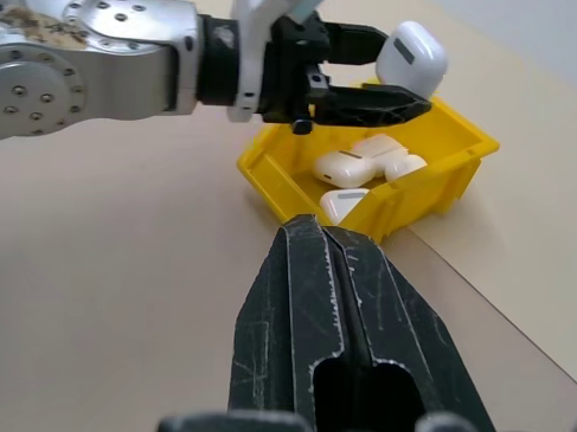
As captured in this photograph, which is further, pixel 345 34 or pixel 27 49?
pixel 345 34

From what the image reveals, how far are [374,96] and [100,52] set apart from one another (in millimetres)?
155

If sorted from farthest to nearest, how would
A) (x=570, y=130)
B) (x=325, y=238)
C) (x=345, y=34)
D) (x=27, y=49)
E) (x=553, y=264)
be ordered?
(x=570, y=130) → (x=553, y=264) → (x=345, y=34) → (x=27, y=49) → (x=325, y=238)

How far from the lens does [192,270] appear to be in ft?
1.086

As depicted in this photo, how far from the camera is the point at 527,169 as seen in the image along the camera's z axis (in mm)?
485

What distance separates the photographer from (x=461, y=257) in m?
0.384

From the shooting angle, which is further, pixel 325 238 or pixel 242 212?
pixel 242 212

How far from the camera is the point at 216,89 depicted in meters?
0.263

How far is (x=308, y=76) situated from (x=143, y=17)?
92 mm

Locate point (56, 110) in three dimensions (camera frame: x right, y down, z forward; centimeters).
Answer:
(-11.8, -5.4, 23.6)

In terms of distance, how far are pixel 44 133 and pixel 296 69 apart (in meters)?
0.141

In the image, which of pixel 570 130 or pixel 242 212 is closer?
pixel 242 212

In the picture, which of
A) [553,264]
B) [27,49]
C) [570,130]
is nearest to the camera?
[27,49]

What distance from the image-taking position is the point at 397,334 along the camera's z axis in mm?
63

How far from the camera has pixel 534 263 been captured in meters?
0.394

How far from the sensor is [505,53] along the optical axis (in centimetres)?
67.8

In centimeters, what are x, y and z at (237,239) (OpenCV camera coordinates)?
(-3.9, 1.8, 35.7)

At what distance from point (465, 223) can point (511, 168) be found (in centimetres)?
11.4

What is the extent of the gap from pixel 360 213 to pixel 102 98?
17.0 centimetres

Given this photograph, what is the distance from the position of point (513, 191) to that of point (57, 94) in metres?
0.405

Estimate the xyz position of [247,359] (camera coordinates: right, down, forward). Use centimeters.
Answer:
(-0.6, 1.9, 6.3)

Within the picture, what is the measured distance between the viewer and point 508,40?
2.150 ft

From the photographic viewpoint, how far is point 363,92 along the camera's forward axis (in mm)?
279
